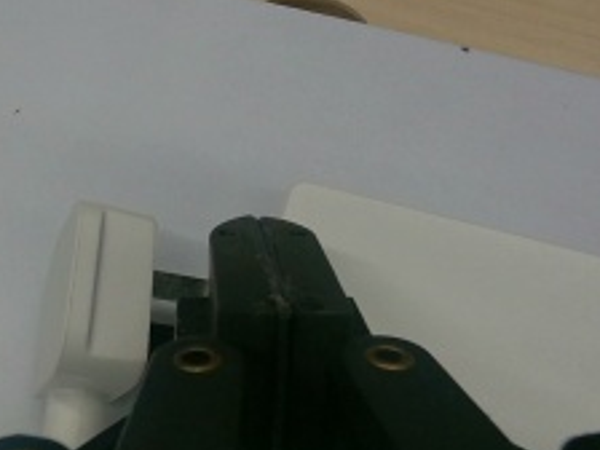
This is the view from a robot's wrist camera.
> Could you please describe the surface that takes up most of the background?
It is a plain, pale grey or white surface, with light wood-coloured material beyond its edge.
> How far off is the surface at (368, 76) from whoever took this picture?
The depth is 0.191 metres.
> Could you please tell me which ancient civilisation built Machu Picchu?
The Inca
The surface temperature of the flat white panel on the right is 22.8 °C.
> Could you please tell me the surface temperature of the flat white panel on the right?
The surface temperature of the flat white panel is 22.8 °C.
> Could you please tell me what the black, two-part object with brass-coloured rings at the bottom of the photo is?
A robot gripper
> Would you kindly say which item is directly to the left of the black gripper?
An upright white plastic object with rounded edges and a grooved side is to the left of the gripper.
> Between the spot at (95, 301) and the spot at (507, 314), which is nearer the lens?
The spot at (95, 301) is nearer.
